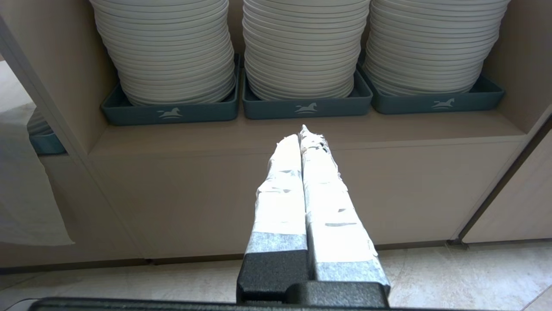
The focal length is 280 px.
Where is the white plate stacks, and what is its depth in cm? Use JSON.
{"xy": [302, 48], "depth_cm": 46.7}
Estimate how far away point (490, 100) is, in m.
0.55
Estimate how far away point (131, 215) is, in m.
0.57
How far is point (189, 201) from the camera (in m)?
0.56
